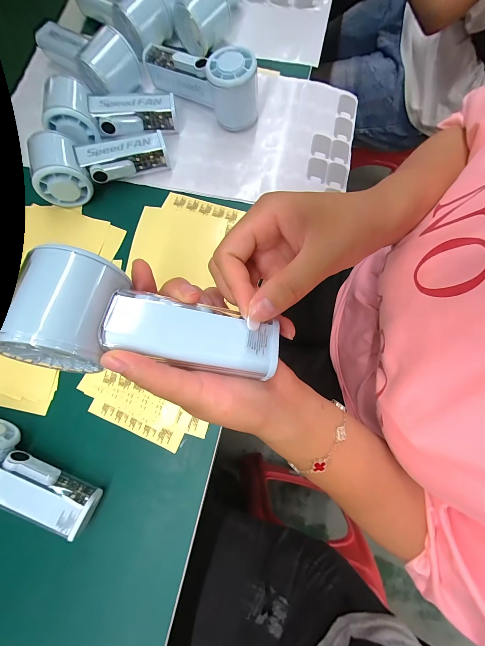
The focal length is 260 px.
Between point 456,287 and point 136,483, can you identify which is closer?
point 456,287

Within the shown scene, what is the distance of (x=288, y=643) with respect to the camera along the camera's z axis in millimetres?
325

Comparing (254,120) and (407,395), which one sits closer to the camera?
(407,395)

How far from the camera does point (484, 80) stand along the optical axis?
497 millimetres

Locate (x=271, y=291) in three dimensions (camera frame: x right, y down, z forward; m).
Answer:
(0.016, -0.018, 0.147)

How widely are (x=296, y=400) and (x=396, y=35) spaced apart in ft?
2.751

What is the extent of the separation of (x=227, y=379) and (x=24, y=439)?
0.828 feet

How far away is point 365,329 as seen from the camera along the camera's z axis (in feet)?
1.098

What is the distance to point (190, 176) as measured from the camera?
329 mm

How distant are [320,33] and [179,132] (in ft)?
1.017

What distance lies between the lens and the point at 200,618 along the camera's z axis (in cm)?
37.5

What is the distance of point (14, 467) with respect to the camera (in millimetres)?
239

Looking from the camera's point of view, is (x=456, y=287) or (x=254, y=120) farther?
(x=254, y=120)

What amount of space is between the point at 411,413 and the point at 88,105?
1.522ft

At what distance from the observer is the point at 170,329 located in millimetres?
153

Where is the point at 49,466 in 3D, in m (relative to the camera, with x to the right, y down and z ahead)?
(-0.187, 0.139, 0.252)

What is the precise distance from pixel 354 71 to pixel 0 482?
3.008 ft

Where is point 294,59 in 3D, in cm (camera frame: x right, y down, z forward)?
(9.5, -47.9, 47.1)

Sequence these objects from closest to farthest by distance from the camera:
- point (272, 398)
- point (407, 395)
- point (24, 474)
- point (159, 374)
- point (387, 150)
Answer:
1. point (159, 374)
2. point (272, 398)
3. point (407, 395)
4. point (24, 474)
5. point (387, 150)

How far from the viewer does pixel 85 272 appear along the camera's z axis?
13.9 cm

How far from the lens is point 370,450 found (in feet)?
0.691

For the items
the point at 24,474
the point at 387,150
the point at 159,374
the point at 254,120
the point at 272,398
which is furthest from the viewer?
the point at 387,150

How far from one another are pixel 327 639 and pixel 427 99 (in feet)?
2.976
